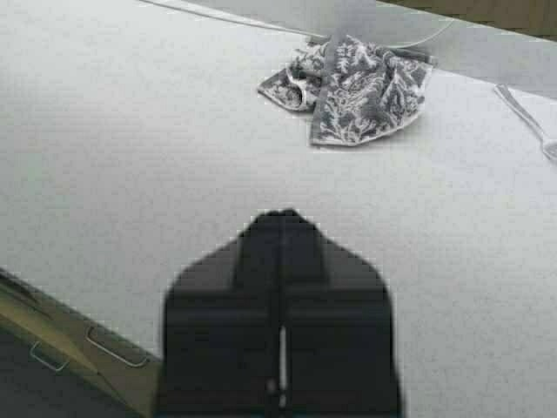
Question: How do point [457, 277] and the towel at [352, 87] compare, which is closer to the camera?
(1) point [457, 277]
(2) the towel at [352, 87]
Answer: 1

